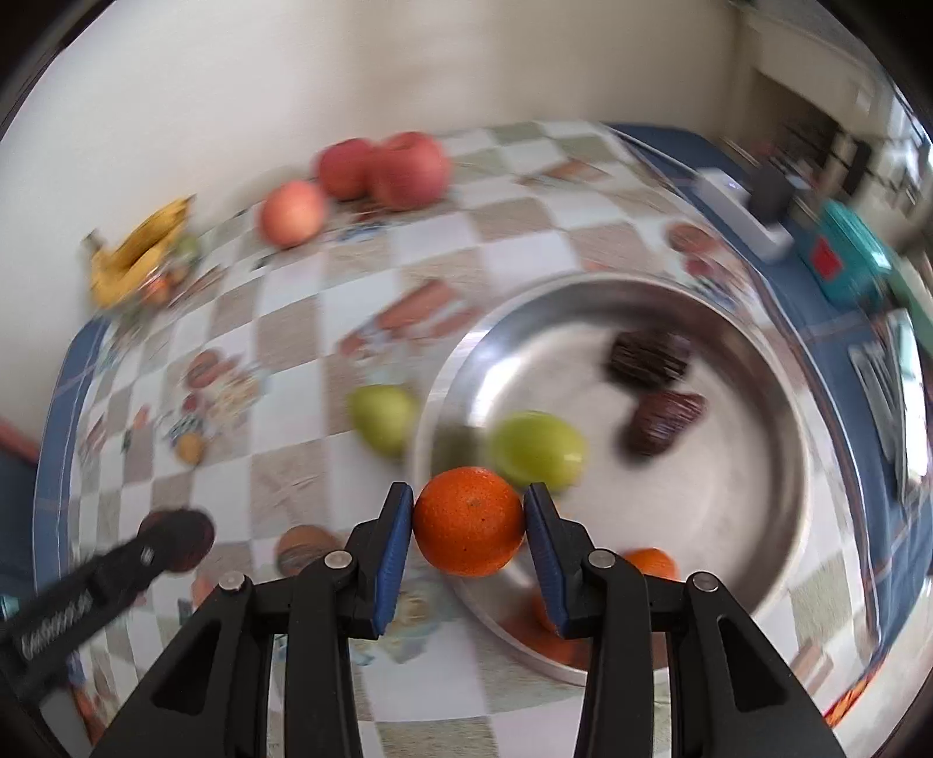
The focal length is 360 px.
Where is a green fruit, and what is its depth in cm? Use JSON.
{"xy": [532, 446], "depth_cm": 16.5}
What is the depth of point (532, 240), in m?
0.25
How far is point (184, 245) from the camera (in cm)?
32.0
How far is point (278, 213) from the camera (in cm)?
26.7
